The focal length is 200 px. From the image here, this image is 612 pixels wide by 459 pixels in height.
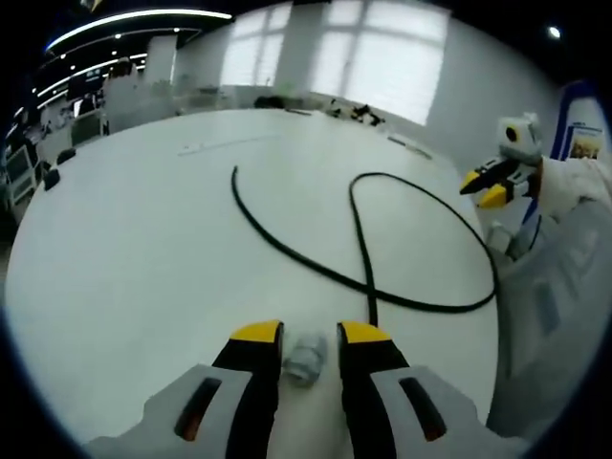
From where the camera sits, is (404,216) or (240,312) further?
(404,216)

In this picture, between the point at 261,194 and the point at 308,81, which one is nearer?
the point at 261,194

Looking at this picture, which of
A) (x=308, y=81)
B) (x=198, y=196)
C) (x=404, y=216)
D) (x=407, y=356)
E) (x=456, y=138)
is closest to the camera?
(x=407, y=356)

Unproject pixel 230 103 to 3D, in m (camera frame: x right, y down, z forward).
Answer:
(-0.997, -1.639, 2.080)

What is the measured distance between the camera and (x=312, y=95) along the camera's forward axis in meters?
2.294

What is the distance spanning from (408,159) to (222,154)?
66.0cm

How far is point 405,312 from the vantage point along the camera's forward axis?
5.95 inches

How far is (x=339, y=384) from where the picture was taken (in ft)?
0.324

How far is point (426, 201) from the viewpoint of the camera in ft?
1.208

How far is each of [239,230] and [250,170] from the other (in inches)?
5.90

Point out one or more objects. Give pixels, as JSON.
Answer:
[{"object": "cable gland", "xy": [306, 359]}]

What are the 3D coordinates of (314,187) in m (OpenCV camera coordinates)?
(0.008, -0.065, 0.294)

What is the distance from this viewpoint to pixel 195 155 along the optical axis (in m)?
0.323

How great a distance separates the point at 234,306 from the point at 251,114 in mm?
960

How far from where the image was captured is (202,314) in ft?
0.384

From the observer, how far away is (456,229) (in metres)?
0.304

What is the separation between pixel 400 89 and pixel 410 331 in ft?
8.152

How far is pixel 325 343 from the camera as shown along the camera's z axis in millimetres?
120
